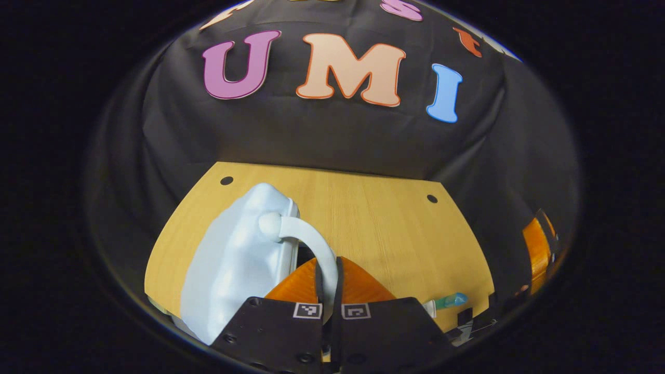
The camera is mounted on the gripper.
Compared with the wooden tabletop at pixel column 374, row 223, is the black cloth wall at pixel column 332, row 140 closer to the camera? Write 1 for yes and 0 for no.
0
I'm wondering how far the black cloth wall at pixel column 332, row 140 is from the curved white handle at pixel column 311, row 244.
Somewhere around 49.5 centimetres.
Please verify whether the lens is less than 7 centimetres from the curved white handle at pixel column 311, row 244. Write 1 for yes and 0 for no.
0
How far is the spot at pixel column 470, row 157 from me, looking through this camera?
I'd estimate 50.7 centimetres.
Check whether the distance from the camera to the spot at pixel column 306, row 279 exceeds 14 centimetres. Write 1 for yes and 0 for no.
0
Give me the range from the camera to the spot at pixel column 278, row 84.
39.1 centimetres from the camera.
